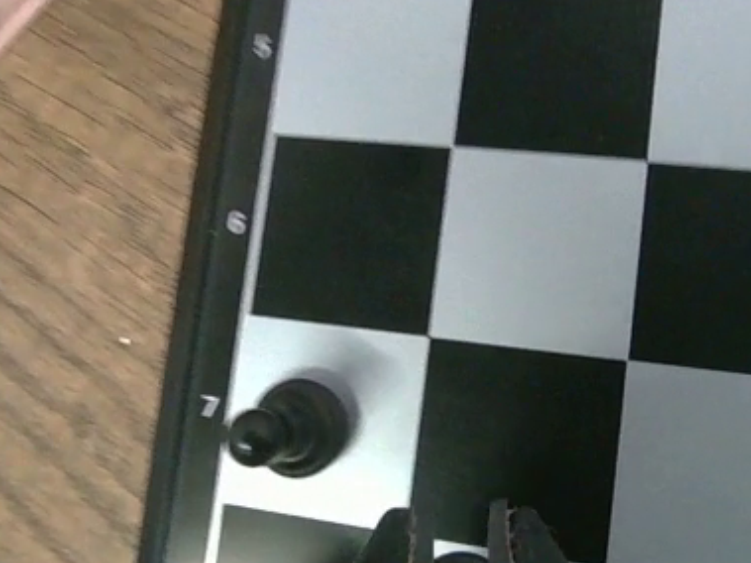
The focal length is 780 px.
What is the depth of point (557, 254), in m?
0.123
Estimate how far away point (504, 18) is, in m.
0.129
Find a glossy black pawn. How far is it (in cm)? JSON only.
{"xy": [294, 433], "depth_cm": 11.4}
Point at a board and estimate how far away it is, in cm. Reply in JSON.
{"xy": [641, 155], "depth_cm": 12.3}
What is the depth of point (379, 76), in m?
0.132
